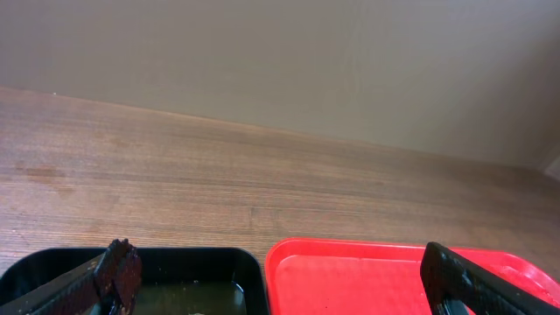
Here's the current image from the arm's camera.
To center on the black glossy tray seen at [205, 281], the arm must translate left.
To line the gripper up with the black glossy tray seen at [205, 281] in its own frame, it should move 0.071 metres to the left and 0.152 metres down.
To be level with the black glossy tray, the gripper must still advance 0.119 metres.
